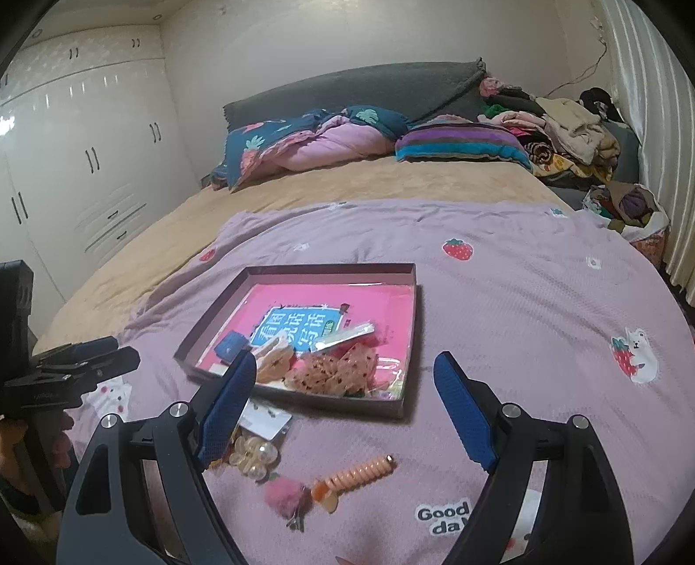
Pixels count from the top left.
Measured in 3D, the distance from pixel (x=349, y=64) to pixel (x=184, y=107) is 175 cm.
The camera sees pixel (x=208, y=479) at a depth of 20 cm.
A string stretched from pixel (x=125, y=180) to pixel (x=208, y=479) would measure 257 cm.
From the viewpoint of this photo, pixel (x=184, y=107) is 198 cm away.
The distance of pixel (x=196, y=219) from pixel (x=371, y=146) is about 90 cm.
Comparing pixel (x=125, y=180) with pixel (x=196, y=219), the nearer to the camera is pixel (x=196, y=219).
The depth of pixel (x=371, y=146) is 121 cm.
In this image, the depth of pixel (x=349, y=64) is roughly 164 cm.
